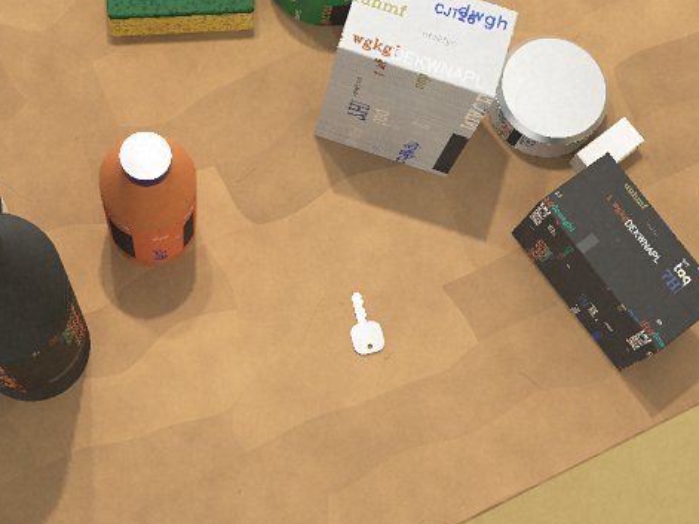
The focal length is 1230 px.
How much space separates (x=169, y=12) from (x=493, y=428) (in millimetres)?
370

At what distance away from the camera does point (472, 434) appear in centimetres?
85.8

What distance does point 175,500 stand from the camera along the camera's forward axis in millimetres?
821

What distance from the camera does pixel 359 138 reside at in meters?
0.881

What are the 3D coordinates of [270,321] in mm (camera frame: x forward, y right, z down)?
(860, -55, 41)

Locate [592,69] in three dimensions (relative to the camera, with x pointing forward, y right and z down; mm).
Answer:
(902, 177, -141)

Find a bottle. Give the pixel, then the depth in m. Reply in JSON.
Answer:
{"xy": [149, 198], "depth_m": 0.748}

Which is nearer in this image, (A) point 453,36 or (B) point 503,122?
(A) point 453,36

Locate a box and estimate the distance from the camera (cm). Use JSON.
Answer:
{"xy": [616, 263], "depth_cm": 81.9}

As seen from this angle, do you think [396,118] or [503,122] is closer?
[396,118]

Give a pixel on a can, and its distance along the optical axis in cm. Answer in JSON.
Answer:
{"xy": [549, 97], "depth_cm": 89.2}

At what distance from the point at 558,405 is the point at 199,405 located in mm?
252

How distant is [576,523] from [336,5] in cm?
94.3

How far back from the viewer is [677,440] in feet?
5.416

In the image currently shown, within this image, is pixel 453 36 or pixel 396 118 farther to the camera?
pixel 396 118

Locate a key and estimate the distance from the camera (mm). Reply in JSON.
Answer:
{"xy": [365, 330], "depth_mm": 864}

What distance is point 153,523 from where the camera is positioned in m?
0.816

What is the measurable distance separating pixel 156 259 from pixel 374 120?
17.6 cm

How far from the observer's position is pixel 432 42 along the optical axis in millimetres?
762

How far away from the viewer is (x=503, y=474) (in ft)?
2.799

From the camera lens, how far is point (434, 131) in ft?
2.727
